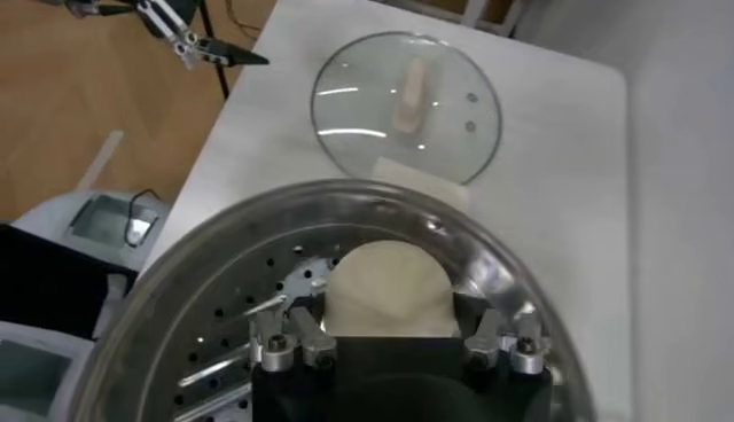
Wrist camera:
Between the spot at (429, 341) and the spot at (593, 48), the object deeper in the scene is the spot at (593, 48).
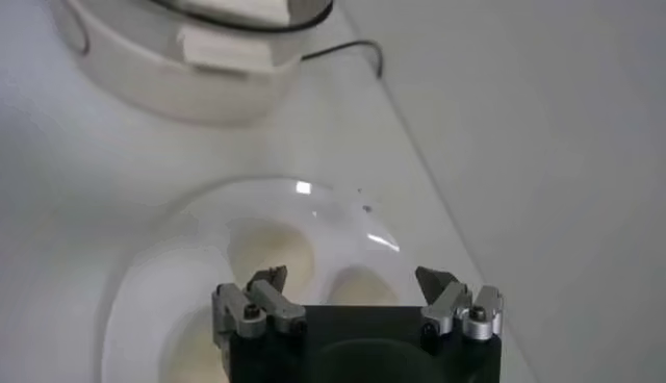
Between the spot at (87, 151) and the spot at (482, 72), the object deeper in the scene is the spot at (482, 72).
